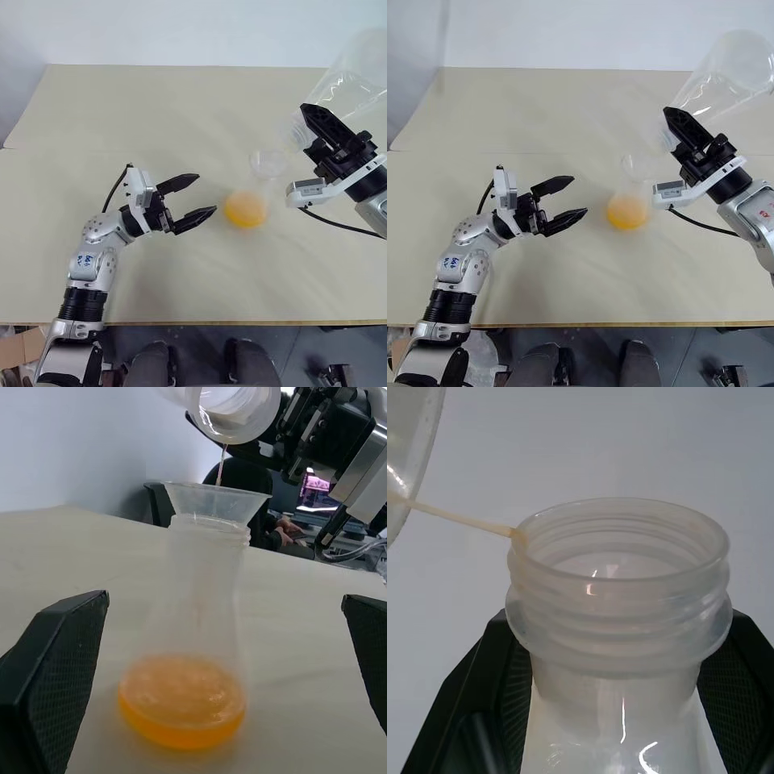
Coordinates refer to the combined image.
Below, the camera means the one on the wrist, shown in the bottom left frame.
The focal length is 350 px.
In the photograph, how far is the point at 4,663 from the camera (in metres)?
0.062

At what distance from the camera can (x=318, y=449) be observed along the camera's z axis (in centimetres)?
19.1

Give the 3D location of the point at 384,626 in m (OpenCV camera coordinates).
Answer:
(0.044, 0.010, 0.078)

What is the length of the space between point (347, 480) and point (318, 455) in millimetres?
22

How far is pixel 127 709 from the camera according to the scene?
0.706ft

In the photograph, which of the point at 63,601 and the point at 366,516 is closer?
the point at 63,601

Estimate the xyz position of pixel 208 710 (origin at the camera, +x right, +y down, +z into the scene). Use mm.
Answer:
(9, 84, 223)

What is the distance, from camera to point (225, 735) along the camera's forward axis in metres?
0.213

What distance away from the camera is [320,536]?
0.239 meters

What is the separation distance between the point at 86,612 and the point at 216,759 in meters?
0.152

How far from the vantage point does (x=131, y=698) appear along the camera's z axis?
22.1cm

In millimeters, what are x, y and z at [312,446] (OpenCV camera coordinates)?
(66, -75, 191)

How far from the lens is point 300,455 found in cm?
19.6

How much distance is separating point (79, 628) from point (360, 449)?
0.588ft

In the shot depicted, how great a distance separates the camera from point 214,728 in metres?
0.208

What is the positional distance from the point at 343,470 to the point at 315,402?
4.1 cm

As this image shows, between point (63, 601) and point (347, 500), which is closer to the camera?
point (63, 601)

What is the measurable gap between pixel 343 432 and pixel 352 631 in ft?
0.447

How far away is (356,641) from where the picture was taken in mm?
94

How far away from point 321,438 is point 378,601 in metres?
0.131
